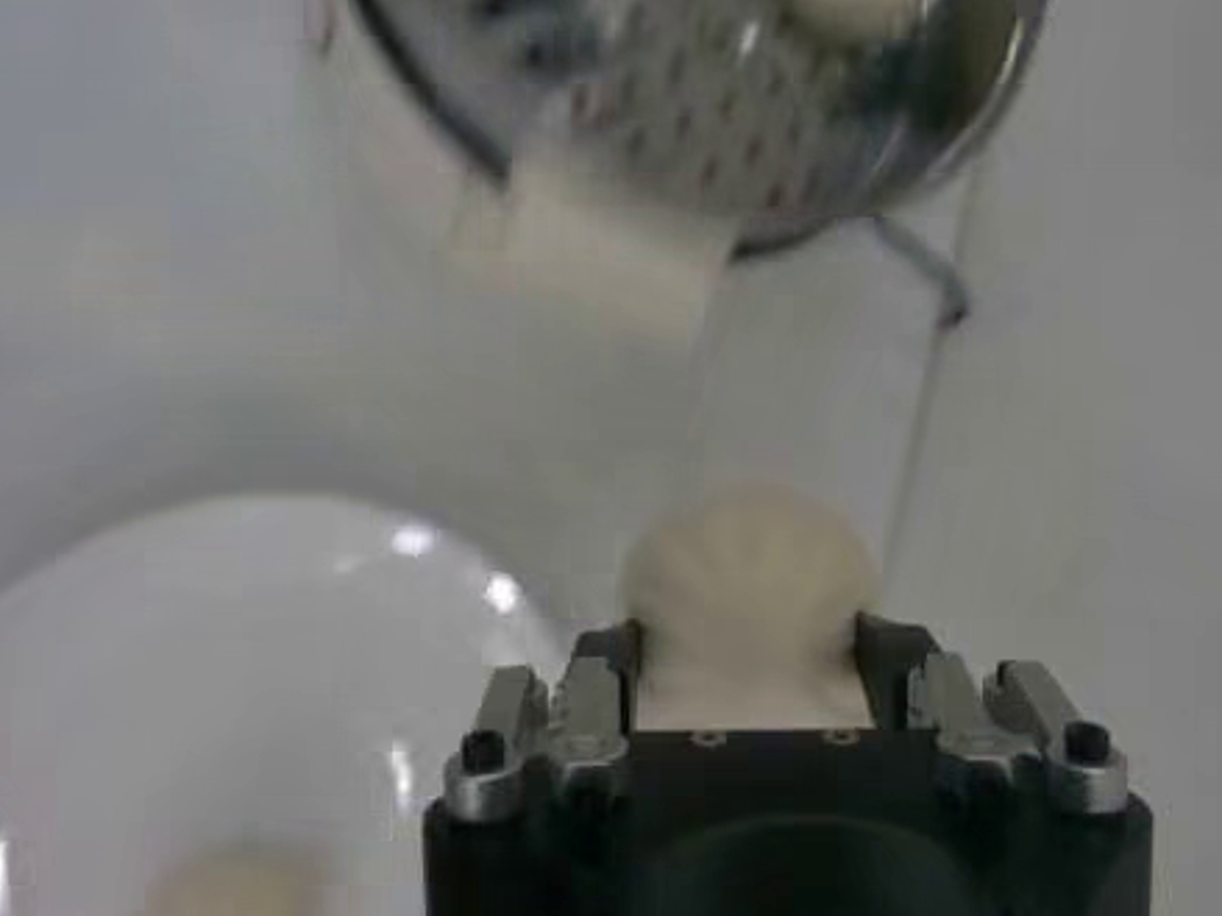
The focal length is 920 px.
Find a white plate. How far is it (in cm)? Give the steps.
Location: (212, 689)
Opposite edges: (204, 505), (204, 847)
Span in pixels = 847 − 505 = 342 px
Actual span ≈ 16.3 cm
Distance = focal length × actual span ÷ span in pixels = 920 × 16.3 ÷ 342 = 43.8 cm
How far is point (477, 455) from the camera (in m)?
0.49
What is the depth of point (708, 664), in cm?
22.0
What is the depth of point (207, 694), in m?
0.43
